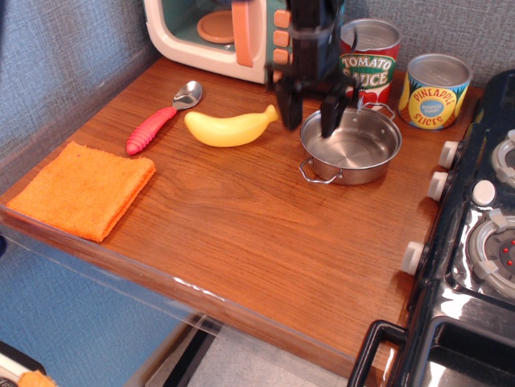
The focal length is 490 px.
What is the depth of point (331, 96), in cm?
45.2
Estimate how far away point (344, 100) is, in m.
0.455
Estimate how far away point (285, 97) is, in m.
0.480
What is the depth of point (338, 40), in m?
0.459
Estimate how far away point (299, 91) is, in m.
0.478
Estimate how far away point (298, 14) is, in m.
0.421
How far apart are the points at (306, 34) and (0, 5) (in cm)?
30.6
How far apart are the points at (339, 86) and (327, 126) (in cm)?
3.9
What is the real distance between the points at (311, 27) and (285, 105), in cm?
8.6
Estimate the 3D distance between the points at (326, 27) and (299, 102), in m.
0.095
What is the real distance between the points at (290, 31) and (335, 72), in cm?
5.9
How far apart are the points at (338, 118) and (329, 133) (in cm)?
2.3
